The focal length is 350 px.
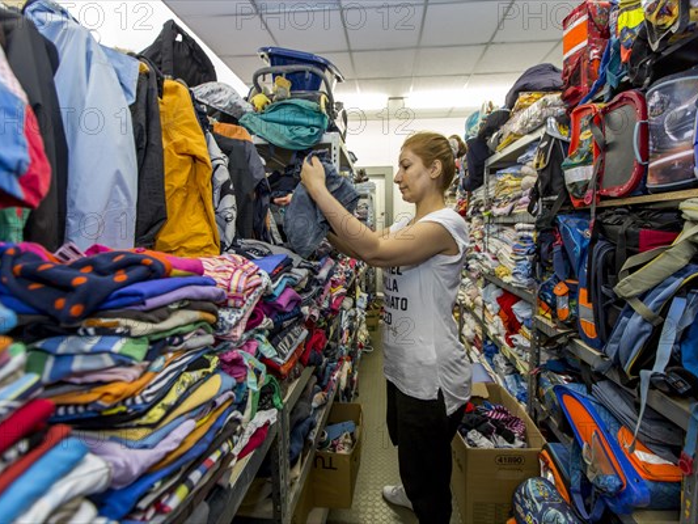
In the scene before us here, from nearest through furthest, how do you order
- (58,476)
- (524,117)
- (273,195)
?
(58,476), (273,195), (524,117)

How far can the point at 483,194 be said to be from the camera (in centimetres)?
309

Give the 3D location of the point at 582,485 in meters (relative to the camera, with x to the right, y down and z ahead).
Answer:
(0.91, 0.87, 1.32)

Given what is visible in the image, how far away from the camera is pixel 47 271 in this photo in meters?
0.45

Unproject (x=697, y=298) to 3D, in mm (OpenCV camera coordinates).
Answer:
(936, 97, 900)

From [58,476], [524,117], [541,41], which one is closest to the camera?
[58,476]

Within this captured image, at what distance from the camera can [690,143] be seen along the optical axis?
0.96m

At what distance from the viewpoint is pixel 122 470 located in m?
0.44

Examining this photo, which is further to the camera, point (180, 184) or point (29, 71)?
point (180, 184)

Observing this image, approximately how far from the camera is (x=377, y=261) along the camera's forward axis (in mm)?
1284

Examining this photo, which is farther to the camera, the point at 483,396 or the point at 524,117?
the point at 483,396

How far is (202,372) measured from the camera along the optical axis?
2.07 feet

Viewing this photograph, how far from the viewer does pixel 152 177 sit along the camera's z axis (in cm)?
91

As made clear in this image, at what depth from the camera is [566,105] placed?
1.72m

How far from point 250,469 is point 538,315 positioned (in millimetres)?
1681

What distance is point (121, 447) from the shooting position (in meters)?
0.47

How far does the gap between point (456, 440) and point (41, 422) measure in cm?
191

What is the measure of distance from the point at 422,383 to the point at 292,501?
632mm

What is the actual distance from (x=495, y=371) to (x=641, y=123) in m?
2.16

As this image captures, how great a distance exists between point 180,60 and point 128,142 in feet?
2.72

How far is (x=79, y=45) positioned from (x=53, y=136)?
26 centimetres

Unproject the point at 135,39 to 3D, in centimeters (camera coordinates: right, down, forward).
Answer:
(-148, -154, 251)

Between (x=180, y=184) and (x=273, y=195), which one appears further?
(x=273, y=195)
